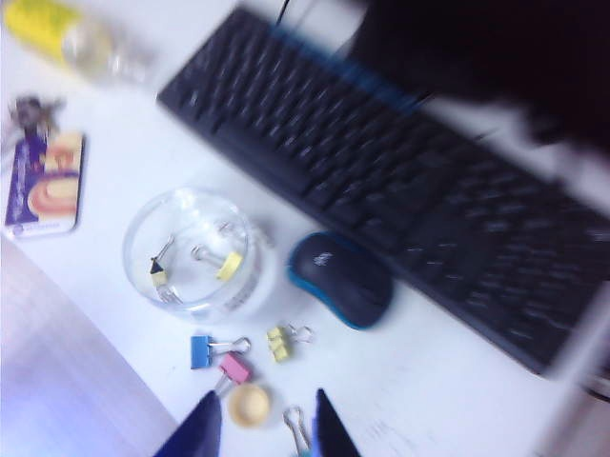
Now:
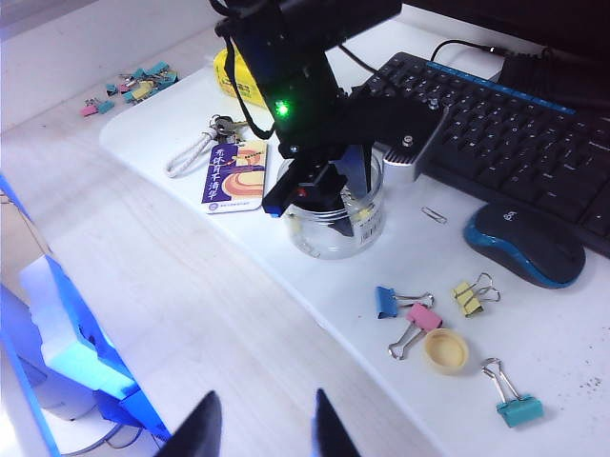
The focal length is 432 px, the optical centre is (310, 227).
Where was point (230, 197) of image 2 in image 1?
[37, 217]
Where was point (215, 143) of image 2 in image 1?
[21, 134]
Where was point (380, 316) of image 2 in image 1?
[193, 369]
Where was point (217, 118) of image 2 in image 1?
[20, 103]
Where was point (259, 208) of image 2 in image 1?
[71, 231]
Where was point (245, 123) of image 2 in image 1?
[56, 104]
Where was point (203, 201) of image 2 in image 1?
[6, 222]
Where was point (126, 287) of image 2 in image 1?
out of view
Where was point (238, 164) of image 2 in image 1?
[47, 168]
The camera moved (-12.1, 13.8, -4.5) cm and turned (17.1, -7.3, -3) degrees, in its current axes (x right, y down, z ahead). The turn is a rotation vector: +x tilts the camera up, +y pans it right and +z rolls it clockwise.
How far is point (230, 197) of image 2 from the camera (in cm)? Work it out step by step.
Same point in image 1: (37, 217)
Lens distortion: small
With the camera's turn undone = (37, 217) rotated by (-17.1, 7.3, 3) degrees = (99, 333)
Parallax in y = 333 − 197 = 136 px
Pixels from centre = 333 − 227 = 106 px
Depth = (focal length × move down − pixels from centre × move ahead) / parallax = (432 × 13.8 − 106 × (-4.5)) / 136 = (5961.6 − (-477)) / 136 = 6438.6 / 136 = 47.3 cm
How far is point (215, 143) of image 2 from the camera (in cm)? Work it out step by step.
Same point in image 1: (21, 134)
Lens distortion: small
With the camera's turn undone = (21, 134) rotated by (-17.1, 7.3, 3) degrees = (102, 254)
Parallax in x = 102 − 215 = -113 px
Pixels from centre = 102 − 310 = -208 px
Depth = (focal length × move right − pixels from centre × move ahead) / parallax = (432 × (-12.1) − (-208) × (-4.5)) / (-113) = (-5227.2 − 936) / (-113) = -6163.2 / (-113) = 54.5 cm
